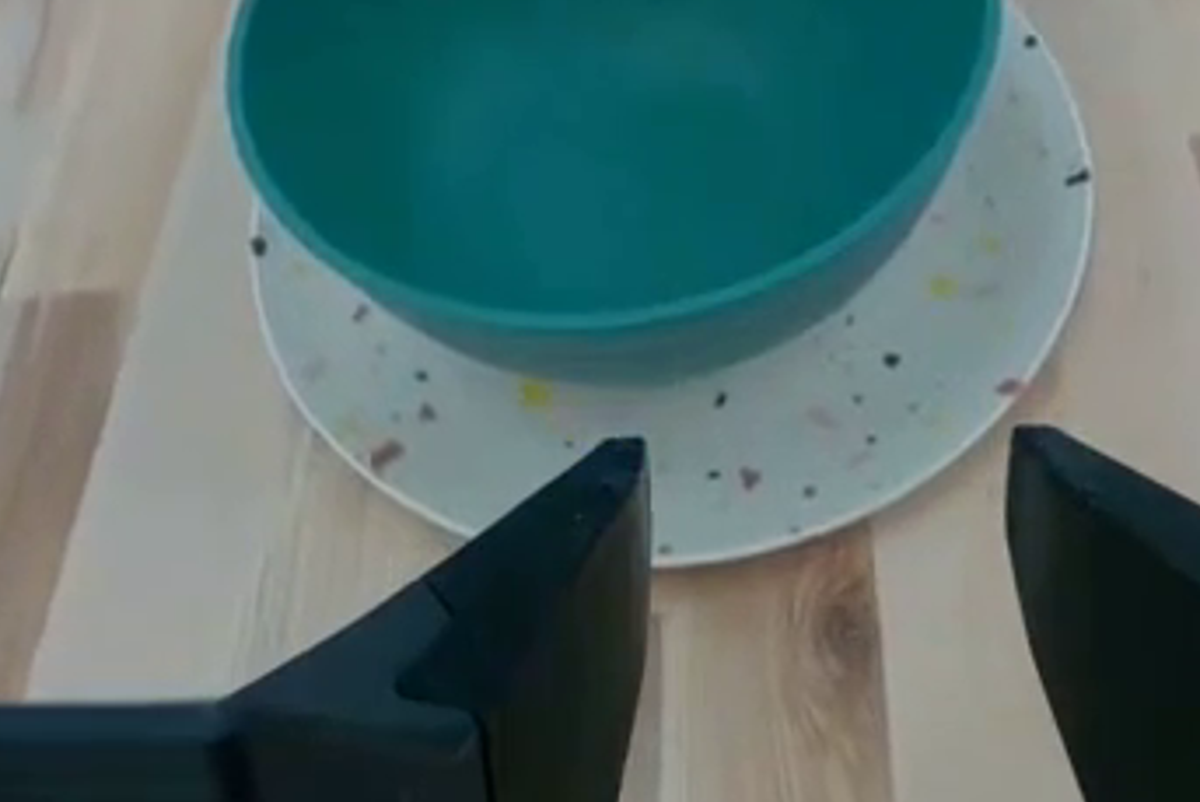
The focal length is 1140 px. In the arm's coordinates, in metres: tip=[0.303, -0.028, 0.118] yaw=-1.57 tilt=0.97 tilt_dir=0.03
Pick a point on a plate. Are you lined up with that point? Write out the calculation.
Plate: at (988, 327)
Going straight down, the gripper lands at: (812, 773)
Offset right in the picture ≈ 0.043 m
Offset up in the picture ≈ 0.090 m
Picture right, in the arm's axes = (cos(yaw), sin(yaw)) = (cos(-1.57), sin(-1.57)) = (0.001, -1.000)
Picture up, in the arm's axes = (-sin(yaw), cos(yaw)) = (1.000, 0.001)
Move = offset right × picture right + offset up × picture up = 0.043 × (0.001, -1.000) + 0.090 × (1.000, 0.001) = (0.090, -0.043) m
New position = tip + move = (0.303, -0.028) + (0.090, -0.043) = (0.393, -0.071) m
Distance to move = √(0.090² + (-0.043)²) = 0.100 m
Lined up (within 0.02 m)? 0.100 ≥ 0.02, so no
